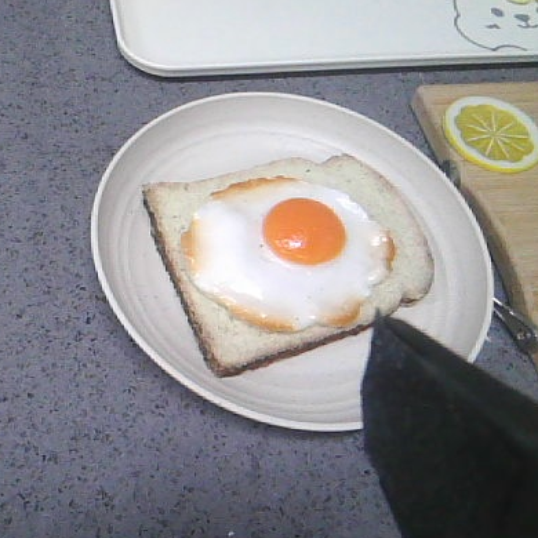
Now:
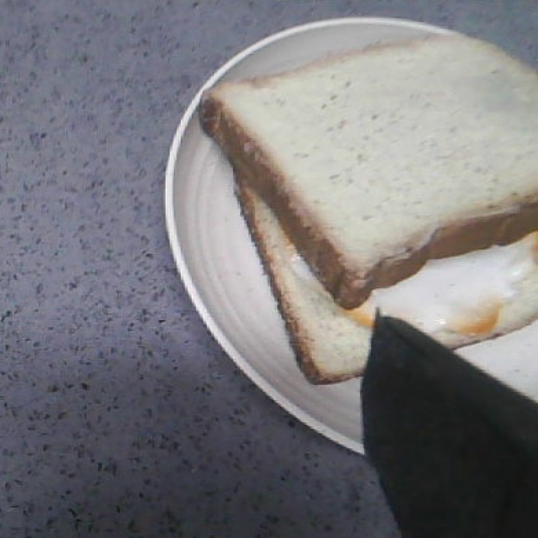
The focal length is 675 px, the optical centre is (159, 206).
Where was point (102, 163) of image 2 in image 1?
[42, 218]
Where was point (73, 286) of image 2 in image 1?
[19, 316]
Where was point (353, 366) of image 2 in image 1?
[247, 358]
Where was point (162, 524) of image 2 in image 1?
[97, 501]
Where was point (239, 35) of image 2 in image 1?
[152, 112]
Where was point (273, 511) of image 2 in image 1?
[190, 483]
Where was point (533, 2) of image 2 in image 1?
[388, 75]
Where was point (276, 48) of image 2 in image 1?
[179, 119]
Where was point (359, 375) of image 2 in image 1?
[254, 368]
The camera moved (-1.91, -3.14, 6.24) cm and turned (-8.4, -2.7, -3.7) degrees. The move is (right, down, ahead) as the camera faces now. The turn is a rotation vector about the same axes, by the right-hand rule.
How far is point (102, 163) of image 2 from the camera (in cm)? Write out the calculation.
Match in image 1: (42, 218)
Lens distortion: small
Corrected for the turn = (42, 218) rotated by (8.4, 2.7, 3.7) degrees = (76, 112)
Parallax in y = 112 - 163 = -51 px
Pixels from centre = 112 - 206 = -94 px
Depth = (focal length * move down - pixels from centre * move ahead) / parallax = (675 * (-3.14) - (-94) * 6.24) / (-51) = (-2119.5 - (-586.56)) / (-51) = -1532.94 / (-51) = 30.1 cm
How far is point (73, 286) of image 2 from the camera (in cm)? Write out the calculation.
Match in image 1: (19, 316)
Lens distortion: small
Corrected for the turn = (19, 316) rotated by (8.4, 2.7, 3.7) degrees = (50, 208)
Parallax in y = 208 - 286 = -78 px
Pixels from centre = 208 - 206 = 2 px
Depth = (focal length * move down - pixels from centre * move ahead) / parallax = (675 * (-3.14) - 2 * 6.24) / (-78) = (-2119.5 - 12.48) / (-78) = -2131.98 / (-78) = 27.3 cm
